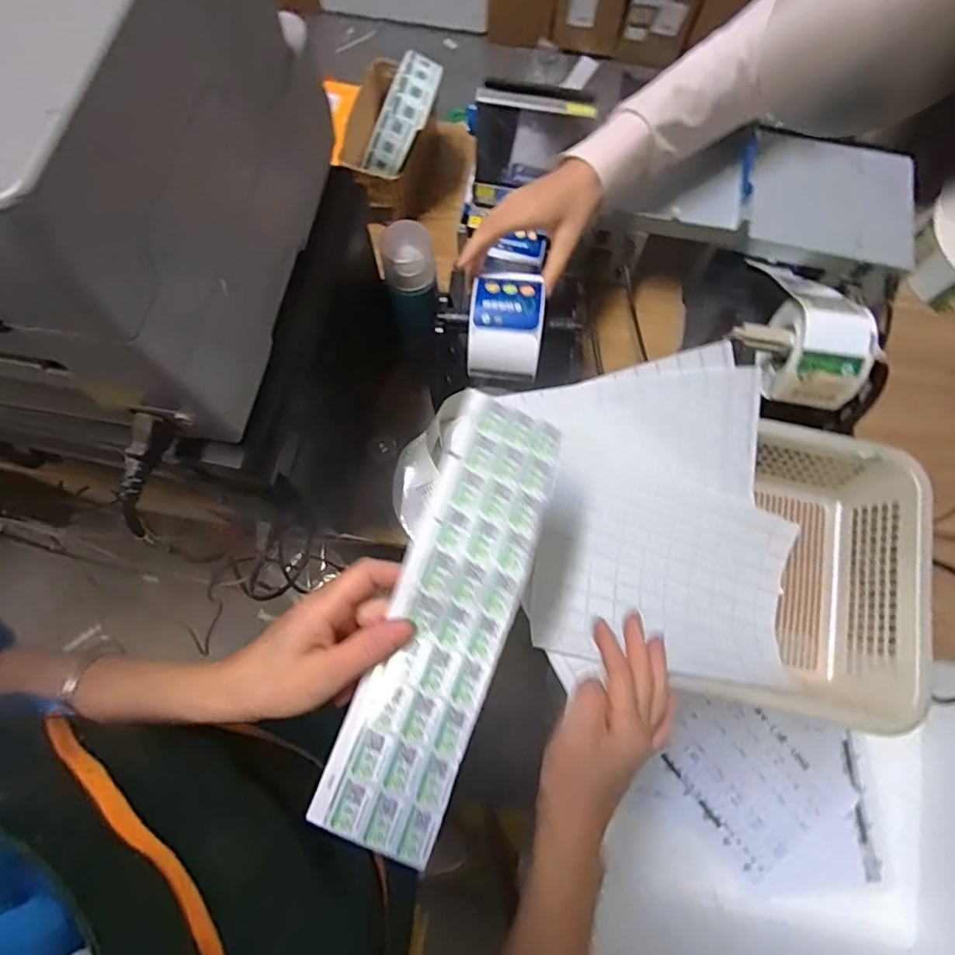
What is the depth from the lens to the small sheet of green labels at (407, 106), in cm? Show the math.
Edges: (427, 57), (380, 177)
True size across the view ≈ 14.5 cm
Apparent size = sqrt((427 - 380)^2 + (177 - 57)^2) = 129 px
Focal length ≈ 550 px
Depth = focal length * true size / apparent size = 550 * 14.5 / 129 = 61.8 cm
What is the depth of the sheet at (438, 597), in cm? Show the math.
Edges: (523, 412), (360, 847)
True size across the view ≈ 28.7 cm
Apparent size = sqrt((523 - 360)^2 + (847 - 412)^2) = 465 px
Depth = focal length * true size / apparent size = 550 * 28.7 / 465 = 33.9 cm
